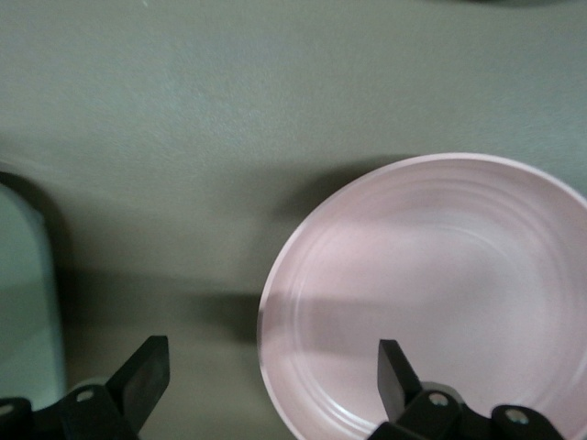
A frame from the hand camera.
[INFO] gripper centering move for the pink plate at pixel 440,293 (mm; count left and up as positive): -95, +17
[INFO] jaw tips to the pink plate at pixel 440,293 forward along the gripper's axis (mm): 46
